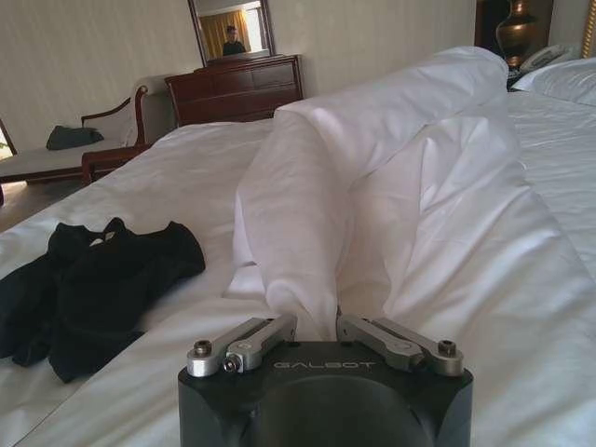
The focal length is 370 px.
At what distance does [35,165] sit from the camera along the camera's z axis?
10.862 ft

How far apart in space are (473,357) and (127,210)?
2.402 ft

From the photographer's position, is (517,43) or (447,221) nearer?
(447,221)

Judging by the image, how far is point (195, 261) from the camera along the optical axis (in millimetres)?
547

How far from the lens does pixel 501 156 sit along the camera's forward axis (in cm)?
52.0

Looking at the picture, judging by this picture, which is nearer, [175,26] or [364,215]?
[364,215]

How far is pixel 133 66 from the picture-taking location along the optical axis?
11.707ft

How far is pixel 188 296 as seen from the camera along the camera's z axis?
49.1cm

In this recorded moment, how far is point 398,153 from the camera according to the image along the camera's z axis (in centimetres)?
42.7

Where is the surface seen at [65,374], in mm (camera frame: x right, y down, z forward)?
(-240, 157, 380)

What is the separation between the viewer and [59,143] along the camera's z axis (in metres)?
3.566

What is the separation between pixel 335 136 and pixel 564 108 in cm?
132.2

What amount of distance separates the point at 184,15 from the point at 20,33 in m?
1.653

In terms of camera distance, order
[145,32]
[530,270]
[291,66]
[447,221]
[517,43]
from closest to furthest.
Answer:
[530,270]
[447,221]
[517,43]
[291,66]
[145,32]

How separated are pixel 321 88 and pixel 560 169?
2.979 meters

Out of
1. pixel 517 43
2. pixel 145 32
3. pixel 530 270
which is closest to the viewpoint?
pixel 530 270

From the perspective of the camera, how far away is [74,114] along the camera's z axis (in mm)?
3821

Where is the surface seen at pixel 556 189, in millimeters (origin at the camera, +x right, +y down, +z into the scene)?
(512, -71, 704)

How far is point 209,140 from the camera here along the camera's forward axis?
1.401 m

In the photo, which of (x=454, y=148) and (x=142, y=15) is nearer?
(x=454, y=148)

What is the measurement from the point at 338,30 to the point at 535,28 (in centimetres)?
173.1

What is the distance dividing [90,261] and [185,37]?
3.547 m

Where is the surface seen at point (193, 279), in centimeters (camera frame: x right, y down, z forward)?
(-14.5, 7.8, 52.6)
